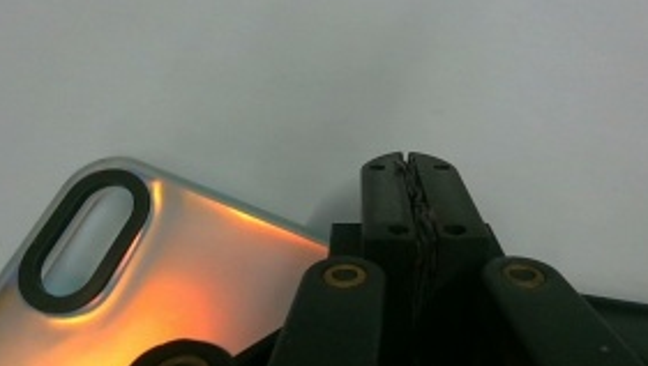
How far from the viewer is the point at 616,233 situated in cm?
10.9

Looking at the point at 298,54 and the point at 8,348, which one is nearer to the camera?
the point at 8,348

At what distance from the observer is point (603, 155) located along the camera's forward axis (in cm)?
11.6

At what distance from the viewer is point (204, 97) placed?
130mm

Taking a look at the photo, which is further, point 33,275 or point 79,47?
point 79,47

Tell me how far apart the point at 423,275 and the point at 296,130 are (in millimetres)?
60

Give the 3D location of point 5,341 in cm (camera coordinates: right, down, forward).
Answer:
(-6.8, 3.4, 11.2)

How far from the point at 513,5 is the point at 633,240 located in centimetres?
6.9

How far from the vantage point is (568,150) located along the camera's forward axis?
11.7 centimetres

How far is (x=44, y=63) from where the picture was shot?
0.138 m

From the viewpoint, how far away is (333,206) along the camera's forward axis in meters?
0.117

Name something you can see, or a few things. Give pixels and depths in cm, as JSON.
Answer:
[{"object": "translucent phone case", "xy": [88, 307], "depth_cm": 11.3}]

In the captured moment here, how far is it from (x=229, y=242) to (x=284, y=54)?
0.172ft

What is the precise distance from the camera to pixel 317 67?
131mm

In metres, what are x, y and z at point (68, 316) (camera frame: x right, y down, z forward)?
(-0.056, 0.029, 0.113)

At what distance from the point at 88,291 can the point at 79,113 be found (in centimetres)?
4.6

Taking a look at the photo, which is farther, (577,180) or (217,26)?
(217,26)

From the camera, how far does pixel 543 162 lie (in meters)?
0.117
